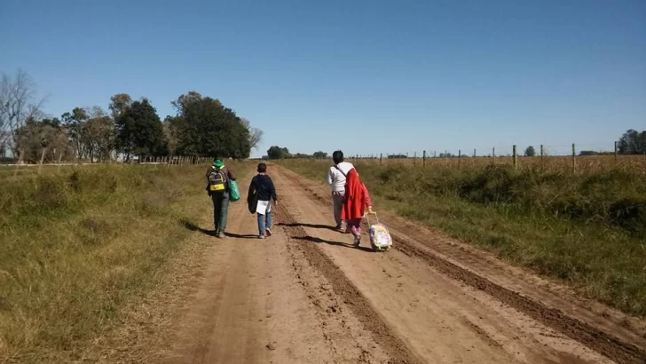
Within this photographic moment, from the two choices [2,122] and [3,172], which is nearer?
[3,172]

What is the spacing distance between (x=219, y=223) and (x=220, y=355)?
6.24 meters

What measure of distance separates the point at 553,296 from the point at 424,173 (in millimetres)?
15082

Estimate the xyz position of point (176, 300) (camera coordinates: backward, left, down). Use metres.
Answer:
(-5.66, 1.96, 1.58)

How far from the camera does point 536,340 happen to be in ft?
14.5

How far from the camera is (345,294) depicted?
5.82 meters

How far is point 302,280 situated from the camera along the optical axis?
6484 mm

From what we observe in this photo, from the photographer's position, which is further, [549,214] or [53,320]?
[549,214]

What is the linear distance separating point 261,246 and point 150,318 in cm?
411

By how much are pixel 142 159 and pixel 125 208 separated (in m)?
45.3

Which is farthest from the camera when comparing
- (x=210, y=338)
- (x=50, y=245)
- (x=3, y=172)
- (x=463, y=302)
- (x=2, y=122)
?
(x=2, y=122)

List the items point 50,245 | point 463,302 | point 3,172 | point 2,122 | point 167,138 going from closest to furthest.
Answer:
point 463,302 → point 50,245 → point 3,172 → point 2,122 → point 167,138

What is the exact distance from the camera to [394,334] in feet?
14.8

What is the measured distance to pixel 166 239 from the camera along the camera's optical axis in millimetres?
9078

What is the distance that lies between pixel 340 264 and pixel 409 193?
11.0 metres

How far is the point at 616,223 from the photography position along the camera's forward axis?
9.89 m

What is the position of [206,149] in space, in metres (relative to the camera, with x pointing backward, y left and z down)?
(-60.12, 16.55, -4.59)

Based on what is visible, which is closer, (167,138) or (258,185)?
(258,185)

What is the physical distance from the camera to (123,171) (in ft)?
50.6

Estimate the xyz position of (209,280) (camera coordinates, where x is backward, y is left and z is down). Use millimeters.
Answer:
(-6625, 1768, 1532)

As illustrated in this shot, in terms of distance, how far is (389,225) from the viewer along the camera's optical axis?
11.6 meters

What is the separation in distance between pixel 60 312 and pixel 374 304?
3.72 m

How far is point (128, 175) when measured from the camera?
15.6 meters
